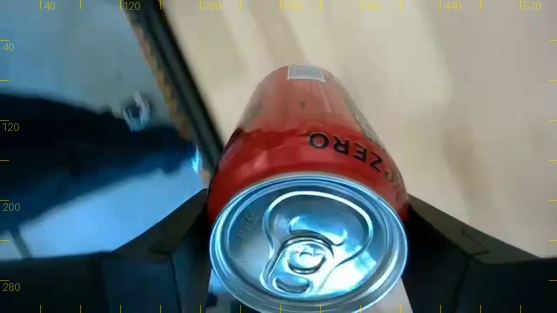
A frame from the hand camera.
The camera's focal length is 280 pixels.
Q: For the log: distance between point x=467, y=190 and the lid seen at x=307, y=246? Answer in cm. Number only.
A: 20.5
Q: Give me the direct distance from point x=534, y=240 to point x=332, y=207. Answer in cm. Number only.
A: 24.2
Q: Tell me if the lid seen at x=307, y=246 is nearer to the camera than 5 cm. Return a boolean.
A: False
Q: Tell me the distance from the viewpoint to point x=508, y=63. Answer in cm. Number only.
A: 20.0
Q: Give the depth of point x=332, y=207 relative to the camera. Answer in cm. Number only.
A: 7.2
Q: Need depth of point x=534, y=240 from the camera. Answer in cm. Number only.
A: 21.8
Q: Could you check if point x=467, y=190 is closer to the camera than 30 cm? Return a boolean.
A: True
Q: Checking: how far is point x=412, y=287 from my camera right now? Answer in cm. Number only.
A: 9.3
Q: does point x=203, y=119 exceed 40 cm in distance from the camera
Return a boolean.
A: False
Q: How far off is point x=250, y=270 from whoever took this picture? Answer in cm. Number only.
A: 8.0
